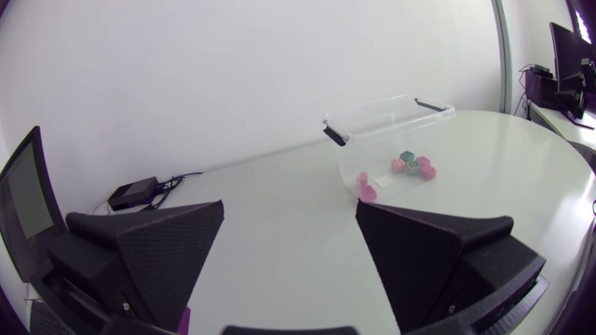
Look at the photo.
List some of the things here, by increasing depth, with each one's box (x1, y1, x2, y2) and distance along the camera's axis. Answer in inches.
clear plastic container: [324, 95, 455, 200]; 13.2 in
green cube: [400, 151, 415, 163]; 15.0 in
pink cube: [391, 159, 406, 173]; 15.3 in
pink cube: [357, 172, 368, 189]; 15.3 in
green cube: [406, 160, 421, 175]; 16.0 in
pink cube: [359, 185, 377, 202]; 16.7 in
pink cube: [419, 166, 436, 181]; 17.0 in

